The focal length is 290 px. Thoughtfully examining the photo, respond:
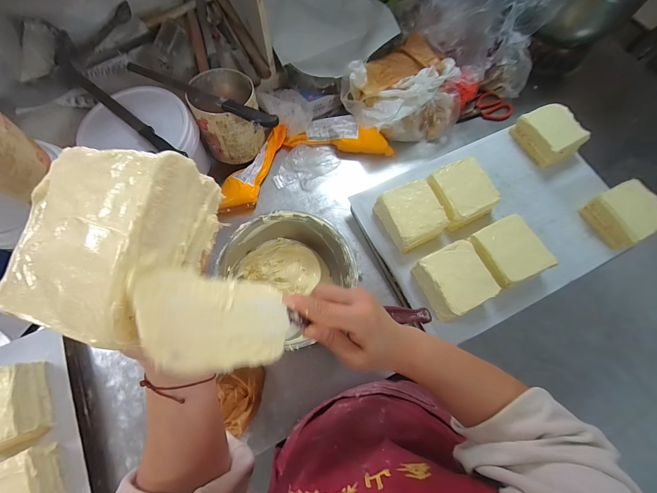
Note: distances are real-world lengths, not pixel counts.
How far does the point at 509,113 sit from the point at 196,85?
826 mm

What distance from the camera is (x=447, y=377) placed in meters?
0.298

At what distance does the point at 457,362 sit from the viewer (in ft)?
0.995

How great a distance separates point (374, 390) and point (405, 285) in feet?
0.740

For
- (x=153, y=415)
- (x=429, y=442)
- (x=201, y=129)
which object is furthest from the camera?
(x=201, y=129)

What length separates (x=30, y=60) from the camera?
644 millimetres

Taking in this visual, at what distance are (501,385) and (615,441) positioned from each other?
169.3cm

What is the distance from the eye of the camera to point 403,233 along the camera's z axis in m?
0.589

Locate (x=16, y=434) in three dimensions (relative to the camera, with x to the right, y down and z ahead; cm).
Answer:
(-50.3, 30.2, 46.0)

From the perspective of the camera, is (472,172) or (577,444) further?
(472,172)

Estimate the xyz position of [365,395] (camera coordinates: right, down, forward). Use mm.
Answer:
(60, 240, 461)

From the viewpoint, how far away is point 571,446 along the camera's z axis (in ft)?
0.833

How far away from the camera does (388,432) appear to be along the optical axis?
1.253 feet

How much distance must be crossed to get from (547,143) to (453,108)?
23.4 centimetres

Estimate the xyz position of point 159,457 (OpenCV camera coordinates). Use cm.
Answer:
(-15.3, 19.0, 25.8)

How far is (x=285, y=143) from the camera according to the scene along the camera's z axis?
29.96 inches

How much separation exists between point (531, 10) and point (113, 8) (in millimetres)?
1067

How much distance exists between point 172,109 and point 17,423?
61.9cm

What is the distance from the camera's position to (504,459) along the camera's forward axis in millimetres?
266

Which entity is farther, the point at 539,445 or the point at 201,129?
the point at 201,129

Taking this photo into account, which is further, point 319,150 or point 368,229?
point 319,150

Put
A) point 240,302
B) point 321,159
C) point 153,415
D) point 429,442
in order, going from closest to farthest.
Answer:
point 240,302 → point 153,415 → point 429,442 → point 321,159

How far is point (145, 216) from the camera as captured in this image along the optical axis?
17.8 centimetres
